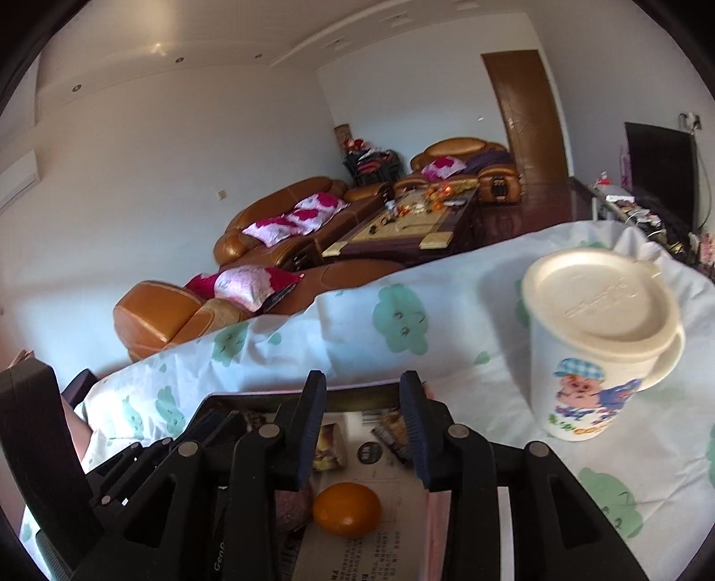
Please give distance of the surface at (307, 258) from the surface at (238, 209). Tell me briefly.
Around 1.20 m, point to point.
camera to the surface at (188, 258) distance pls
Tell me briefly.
2.18 m or so.
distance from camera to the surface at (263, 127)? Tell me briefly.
Somewhere near 2.76 m.
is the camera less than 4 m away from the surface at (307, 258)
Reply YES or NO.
YES.
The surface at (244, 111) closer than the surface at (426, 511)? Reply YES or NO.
NO.
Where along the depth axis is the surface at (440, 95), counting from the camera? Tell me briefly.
2.95 m, roughly.
